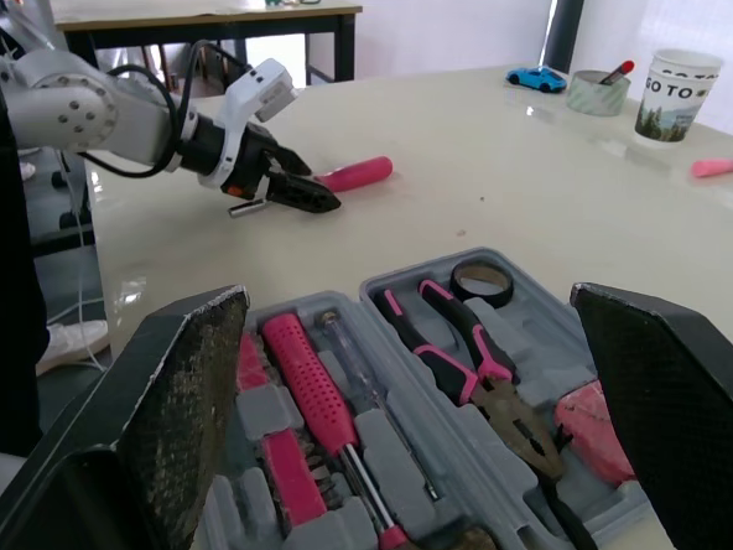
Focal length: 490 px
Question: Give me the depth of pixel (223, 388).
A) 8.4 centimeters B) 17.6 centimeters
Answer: A

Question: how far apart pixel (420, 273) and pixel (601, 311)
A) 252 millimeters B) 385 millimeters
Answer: A

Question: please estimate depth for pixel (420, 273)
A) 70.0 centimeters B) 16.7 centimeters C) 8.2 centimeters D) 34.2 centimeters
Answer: D

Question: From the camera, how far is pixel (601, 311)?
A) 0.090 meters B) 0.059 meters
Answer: A

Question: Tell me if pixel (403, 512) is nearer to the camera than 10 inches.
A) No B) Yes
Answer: B

